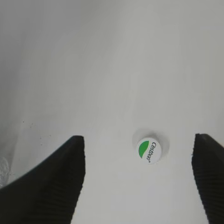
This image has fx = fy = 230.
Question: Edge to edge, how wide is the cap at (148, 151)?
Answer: 2.7 centimetres

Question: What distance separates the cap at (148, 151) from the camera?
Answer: 25.7 centimetres

